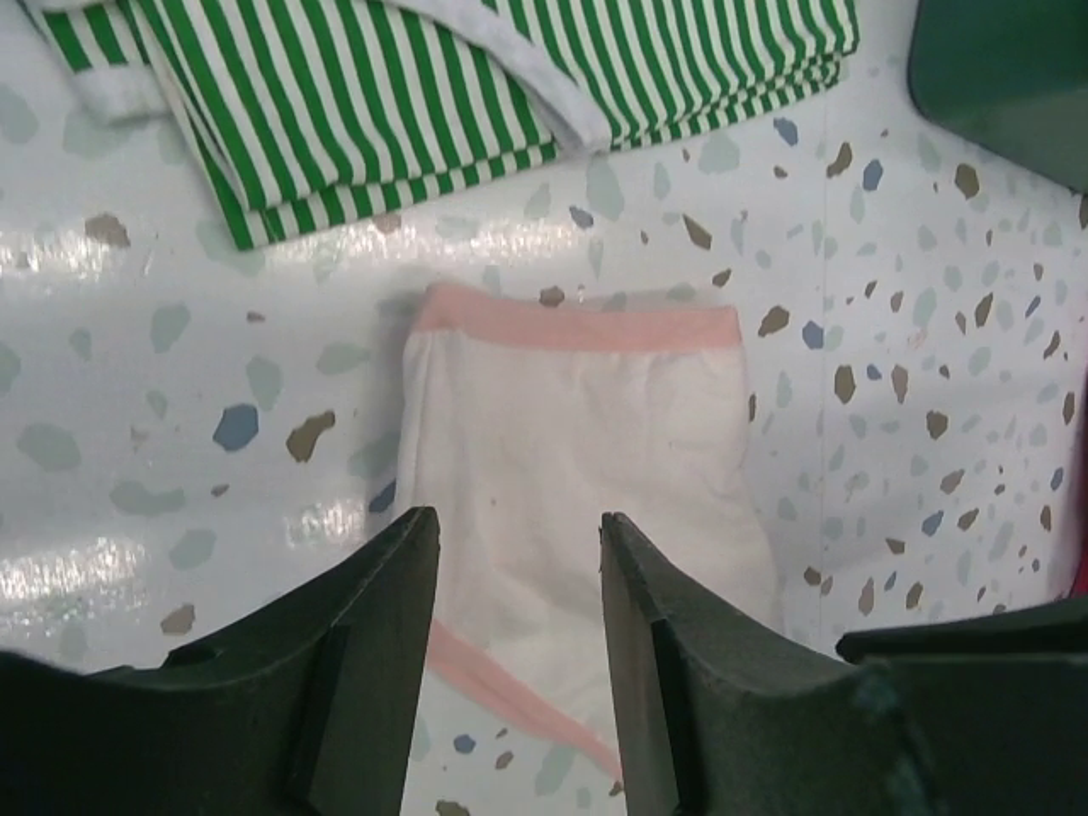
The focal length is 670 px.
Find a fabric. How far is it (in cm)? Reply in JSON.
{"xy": [553, 417], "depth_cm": 25.6}
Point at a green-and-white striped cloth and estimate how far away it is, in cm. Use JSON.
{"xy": [327, 111], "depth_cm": 19.8}
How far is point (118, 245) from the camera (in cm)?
18.7
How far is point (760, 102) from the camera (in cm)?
27.1
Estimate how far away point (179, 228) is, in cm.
19.3
